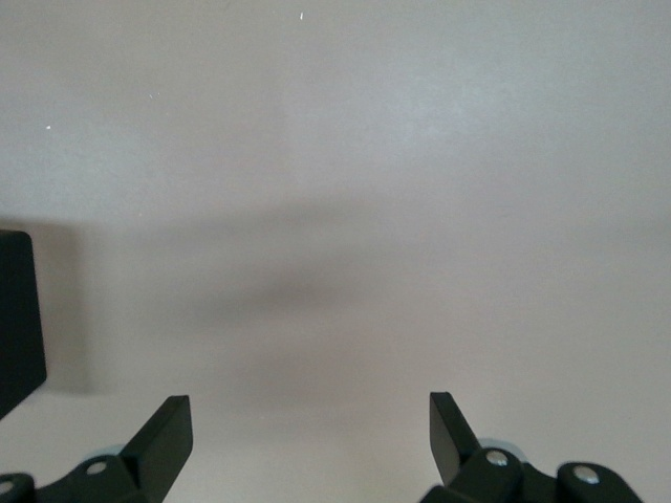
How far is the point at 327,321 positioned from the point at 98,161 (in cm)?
35.3

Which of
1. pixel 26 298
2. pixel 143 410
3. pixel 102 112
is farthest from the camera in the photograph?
pixel 143 410

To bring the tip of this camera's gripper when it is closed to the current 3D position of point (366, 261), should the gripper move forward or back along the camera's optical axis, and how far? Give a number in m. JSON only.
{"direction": "forward", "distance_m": 0.347}

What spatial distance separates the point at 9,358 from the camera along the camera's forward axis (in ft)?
1.651

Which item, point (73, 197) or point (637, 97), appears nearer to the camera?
point (637, 97)

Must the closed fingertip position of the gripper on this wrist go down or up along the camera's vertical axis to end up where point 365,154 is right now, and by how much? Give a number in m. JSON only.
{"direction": "up", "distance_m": 0.176}

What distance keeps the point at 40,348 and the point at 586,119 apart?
760mm

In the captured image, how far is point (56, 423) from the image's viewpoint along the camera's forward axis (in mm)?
605

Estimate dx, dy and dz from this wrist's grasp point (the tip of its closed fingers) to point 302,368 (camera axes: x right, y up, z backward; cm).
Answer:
(-3.8, -9.7, -38.9)

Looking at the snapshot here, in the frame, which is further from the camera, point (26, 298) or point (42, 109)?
point (26, 298)

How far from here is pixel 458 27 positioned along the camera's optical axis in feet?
1.445

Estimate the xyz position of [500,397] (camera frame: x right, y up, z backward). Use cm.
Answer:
(21.8, -19.5, -54.2)

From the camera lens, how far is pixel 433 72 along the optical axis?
0.453m

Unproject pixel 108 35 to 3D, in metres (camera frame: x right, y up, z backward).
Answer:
(-0.267, 0.254, -0.467)

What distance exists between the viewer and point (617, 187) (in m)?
0.468

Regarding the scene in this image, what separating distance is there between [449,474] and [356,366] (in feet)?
1.390

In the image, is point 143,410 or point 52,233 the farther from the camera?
point 143,410

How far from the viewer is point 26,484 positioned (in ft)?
0.320

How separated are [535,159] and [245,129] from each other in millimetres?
341

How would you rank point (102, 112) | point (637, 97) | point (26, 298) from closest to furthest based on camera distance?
point (637, 97)
point (102, 112)
point (26, 298)

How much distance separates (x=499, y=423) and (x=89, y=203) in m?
0.619

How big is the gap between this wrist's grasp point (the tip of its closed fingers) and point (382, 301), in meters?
0.364

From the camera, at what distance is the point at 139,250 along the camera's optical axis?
52.9 cm

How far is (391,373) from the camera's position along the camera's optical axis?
1.790 ft

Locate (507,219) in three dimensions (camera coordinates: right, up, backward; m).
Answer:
(0.204, 0.040, -0.486)

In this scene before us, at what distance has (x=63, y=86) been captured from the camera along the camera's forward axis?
485 mm

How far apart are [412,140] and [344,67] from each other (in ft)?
0.372
